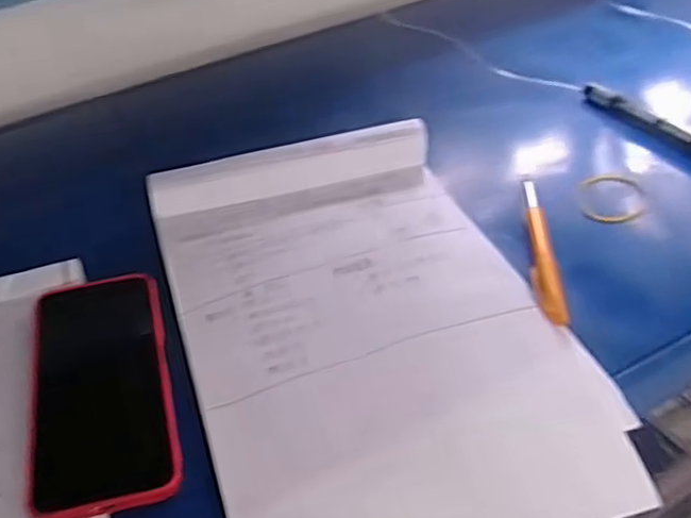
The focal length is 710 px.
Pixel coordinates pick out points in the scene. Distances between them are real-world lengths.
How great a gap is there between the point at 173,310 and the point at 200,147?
0.314 meters

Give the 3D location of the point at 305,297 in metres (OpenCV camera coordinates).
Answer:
(-0.028, 0.024, 0.460)

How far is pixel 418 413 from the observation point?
1.308 ft

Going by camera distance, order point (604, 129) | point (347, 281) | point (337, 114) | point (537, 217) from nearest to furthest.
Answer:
1. point (347, 281)
2. point (537, 217)
3. point (604, 129)
4. point (337, 114)

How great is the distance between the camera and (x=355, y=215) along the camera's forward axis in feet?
1.697

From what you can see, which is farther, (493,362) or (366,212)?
(366,212)

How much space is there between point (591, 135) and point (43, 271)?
0.479m

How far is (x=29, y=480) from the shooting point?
0.360m

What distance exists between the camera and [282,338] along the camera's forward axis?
1.419 ft

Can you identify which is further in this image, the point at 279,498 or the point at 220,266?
the point at 220,266

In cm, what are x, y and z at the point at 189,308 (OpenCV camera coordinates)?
(-10.2, 3.2, 45.1)

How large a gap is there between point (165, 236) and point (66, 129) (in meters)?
0.246

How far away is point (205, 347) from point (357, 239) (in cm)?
13.6

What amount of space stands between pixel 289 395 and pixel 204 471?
0.064 metres

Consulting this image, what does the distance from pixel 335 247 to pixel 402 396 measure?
12.9cm

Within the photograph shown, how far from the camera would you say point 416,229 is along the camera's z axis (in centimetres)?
50.9

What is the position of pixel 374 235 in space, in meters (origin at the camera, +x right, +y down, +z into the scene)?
(0.018, -0.017, 0.503)

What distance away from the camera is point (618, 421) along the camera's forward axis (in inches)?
15.91

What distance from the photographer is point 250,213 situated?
527 millimetres

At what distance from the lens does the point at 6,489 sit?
0.362 m

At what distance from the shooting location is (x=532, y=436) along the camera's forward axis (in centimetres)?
39.6

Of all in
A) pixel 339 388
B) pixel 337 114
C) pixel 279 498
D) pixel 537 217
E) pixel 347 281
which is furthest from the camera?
pixel 337 114

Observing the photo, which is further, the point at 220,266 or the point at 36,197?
the point at 36,197
